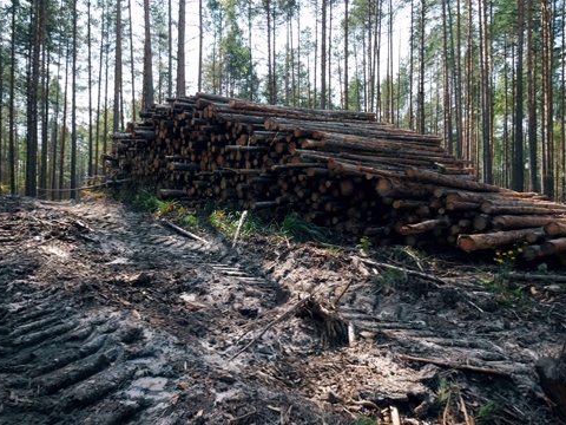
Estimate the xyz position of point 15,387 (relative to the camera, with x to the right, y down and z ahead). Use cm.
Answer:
(-165, 108, 282)

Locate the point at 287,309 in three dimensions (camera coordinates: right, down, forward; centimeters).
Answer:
(4, 93, 443)

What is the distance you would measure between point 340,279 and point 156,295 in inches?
82.6

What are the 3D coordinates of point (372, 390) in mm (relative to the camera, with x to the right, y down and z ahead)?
(591, 1181, 3112)

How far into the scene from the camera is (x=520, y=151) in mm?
16776

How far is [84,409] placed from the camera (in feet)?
8.56

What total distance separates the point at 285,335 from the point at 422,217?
3.32 m

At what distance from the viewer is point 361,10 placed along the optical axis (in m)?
28.8

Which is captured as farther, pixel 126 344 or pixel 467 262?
pixel 467 262

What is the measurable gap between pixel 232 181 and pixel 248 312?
469 centimetres

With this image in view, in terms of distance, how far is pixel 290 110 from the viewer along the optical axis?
1017cm

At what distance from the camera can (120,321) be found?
372cm

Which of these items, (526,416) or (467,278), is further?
(467,278)

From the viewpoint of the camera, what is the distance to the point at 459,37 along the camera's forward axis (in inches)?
929

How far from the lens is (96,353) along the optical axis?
3.26m

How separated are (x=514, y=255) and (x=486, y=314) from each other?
1577mm

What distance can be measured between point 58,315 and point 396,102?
41073 mm

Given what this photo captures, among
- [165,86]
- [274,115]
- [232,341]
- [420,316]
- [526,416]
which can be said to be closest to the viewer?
[526,416]

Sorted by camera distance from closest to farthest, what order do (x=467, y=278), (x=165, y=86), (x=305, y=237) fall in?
(x=467, y=278) → (x=305, y=237) → (x=165, y=86)

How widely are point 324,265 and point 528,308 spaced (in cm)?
229

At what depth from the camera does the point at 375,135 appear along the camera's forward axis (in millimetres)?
9521

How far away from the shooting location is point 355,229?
7041mm
